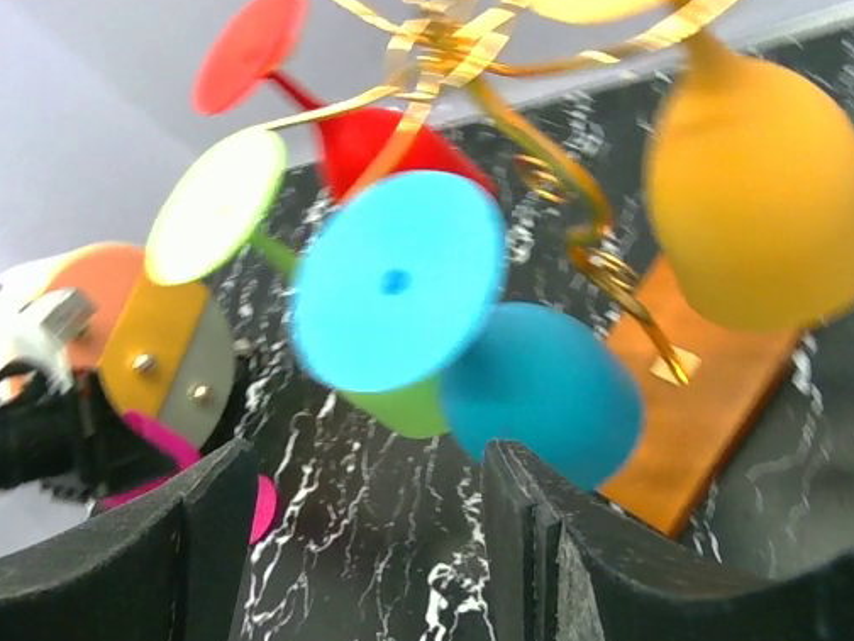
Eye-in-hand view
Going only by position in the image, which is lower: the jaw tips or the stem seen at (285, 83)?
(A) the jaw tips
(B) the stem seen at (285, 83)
A

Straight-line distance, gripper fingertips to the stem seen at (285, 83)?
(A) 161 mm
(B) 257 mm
B

